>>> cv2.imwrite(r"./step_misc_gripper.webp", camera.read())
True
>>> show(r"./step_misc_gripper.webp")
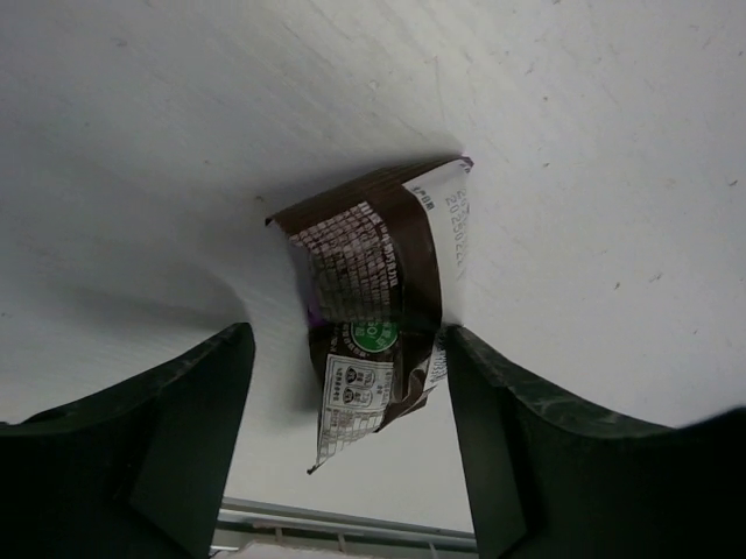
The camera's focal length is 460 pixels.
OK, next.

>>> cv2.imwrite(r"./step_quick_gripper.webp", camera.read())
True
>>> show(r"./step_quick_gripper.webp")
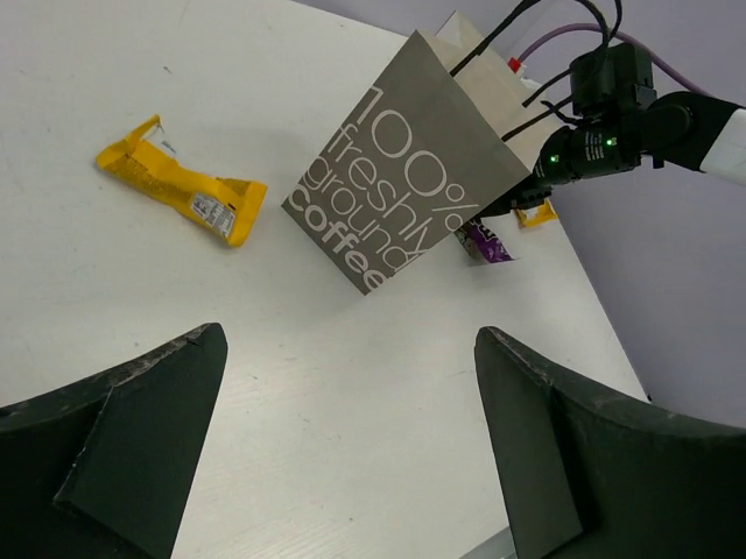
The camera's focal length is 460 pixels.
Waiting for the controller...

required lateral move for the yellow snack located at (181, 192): left
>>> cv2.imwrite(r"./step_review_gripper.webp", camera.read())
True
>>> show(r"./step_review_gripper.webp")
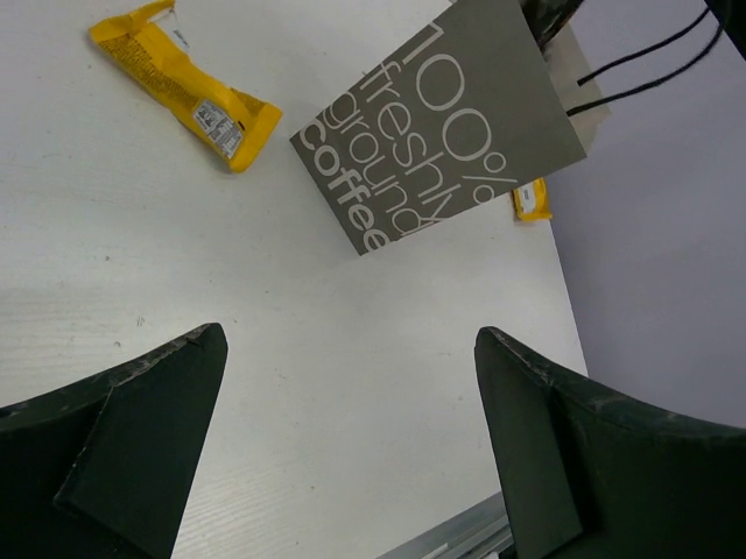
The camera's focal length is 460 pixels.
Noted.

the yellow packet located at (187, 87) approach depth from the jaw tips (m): 0.234
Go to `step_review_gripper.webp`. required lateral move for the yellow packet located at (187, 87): left
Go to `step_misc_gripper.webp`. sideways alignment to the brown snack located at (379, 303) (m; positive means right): 0.010
